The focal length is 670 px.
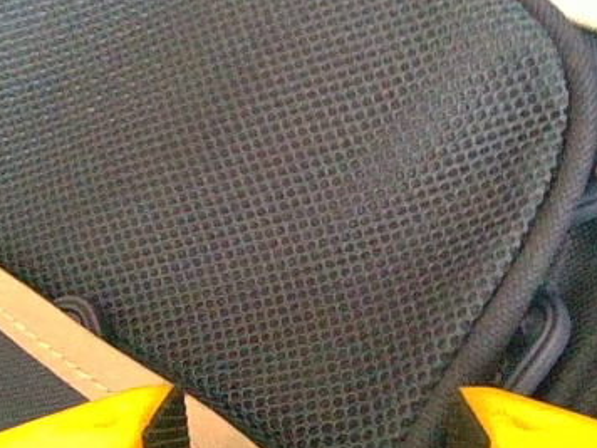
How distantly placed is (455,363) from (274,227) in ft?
0.126

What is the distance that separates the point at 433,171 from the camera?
0.114 metres

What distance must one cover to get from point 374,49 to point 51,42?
0.228 feet

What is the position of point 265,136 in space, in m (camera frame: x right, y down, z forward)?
(-0.006, -0.017, 0.126)

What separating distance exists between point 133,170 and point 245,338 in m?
0.041

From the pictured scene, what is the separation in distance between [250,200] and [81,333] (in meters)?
0.039

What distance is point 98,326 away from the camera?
122 mm

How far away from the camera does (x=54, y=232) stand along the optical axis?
0.131m

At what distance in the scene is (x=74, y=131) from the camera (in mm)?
135

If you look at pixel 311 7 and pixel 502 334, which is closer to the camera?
pixel 502 334

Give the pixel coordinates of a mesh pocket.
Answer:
[192, 106]

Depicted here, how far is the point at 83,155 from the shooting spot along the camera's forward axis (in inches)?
5.28

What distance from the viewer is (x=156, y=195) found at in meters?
0.129

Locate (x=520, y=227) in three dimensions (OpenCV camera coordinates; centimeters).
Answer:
(3.6, 0.0, 10.8)

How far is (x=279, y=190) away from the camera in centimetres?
12.1

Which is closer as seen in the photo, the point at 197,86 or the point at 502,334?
the point at 502,334

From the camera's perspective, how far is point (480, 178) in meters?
0.112
